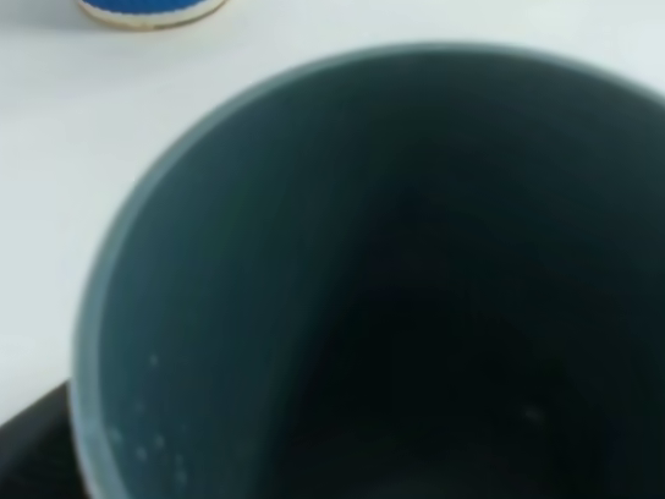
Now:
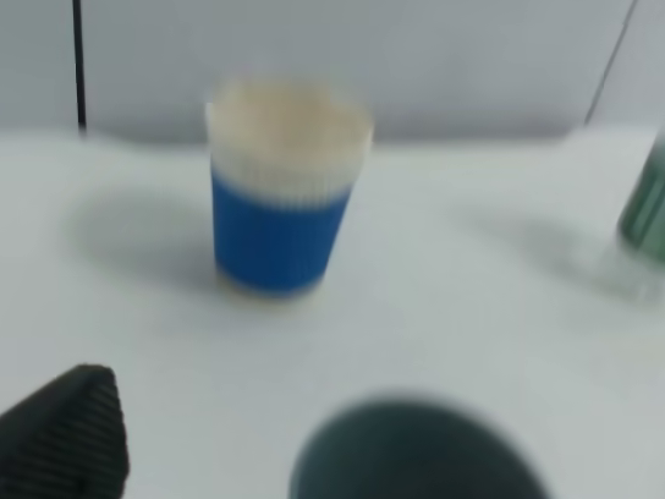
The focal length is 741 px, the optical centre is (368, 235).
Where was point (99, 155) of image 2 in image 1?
out of view
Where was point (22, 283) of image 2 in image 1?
out of view
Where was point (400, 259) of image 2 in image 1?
out of view
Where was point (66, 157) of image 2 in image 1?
out of view
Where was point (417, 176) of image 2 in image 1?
out of view
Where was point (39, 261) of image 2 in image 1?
out of view
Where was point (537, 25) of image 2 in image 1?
out of view
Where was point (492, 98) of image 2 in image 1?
out of view
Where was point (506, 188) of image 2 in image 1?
out of view
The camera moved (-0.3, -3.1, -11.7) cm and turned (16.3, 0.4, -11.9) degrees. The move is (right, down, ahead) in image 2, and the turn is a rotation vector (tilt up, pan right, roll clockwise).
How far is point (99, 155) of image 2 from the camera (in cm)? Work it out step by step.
Match in image 1: out of view, so can't triangulate
Depth ≈ 46.9 cm
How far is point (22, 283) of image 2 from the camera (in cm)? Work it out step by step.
Match in image 1: out of view, so can't triangulate
Depth ≈ 36.0 cm
